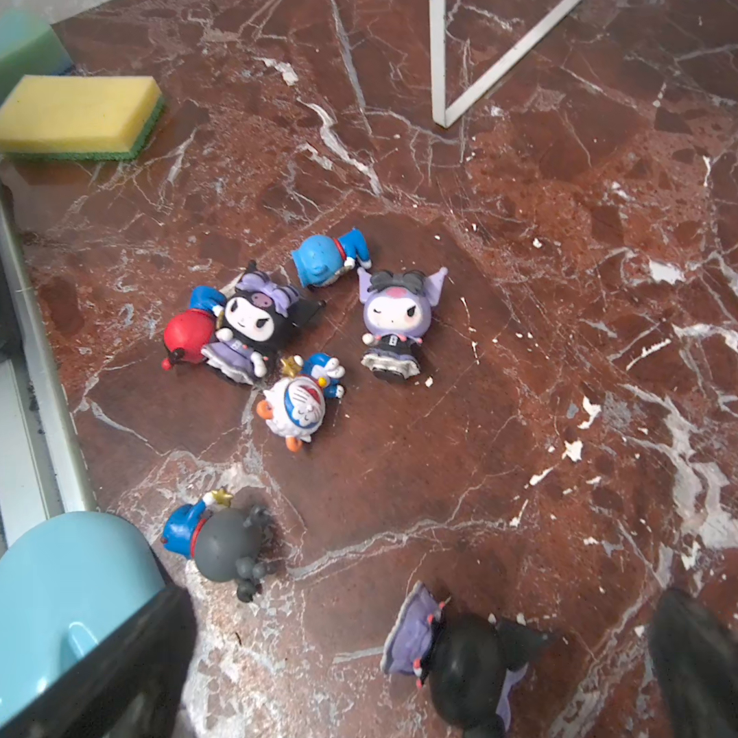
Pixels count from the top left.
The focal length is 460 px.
in-plane offset from the gripper axis to the black-eared figurine at pixel (461, 662) ... 19 mm right / 95 mm down
the black-eared figurine at pixel (461, 662) ahead of fingertips along the tool axis ... 45 mm
